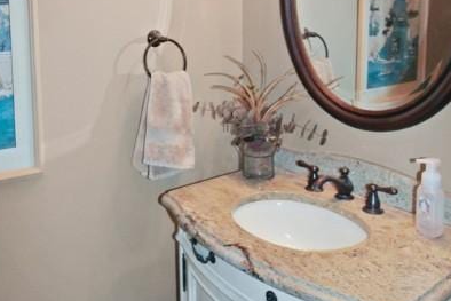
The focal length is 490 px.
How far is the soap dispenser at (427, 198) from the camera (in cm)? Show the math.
Edges: (430, 158), (429, 238)
Physical span ≈ 19.4 cm
Span in the image = √((430 − 429)² + (238 − 158)²) = 80 px
Depth = focal length × physical span / span in the image = 490 × 19.4 / 80 = 118.8 cm
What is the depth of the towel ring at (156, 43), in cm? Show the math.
Edges: (149, 31), (149, 77)
Physical span ≈ 15.3 cm
Span in the image = 77 − 31 = 46 px
Depth = focal length × physical span / span in the image = 490 × 15.3 / 46 = 163.0 cm
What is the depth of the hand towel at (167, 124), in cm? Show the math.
Edges: (162, 70), (162, 178)
Physical span ≈ 34.6 cm
Span in the image = 178 − 70 = 108 px
Depth = focal length × physical span / span in the image = 490 × 34.6 / 108 = 157.0 cm
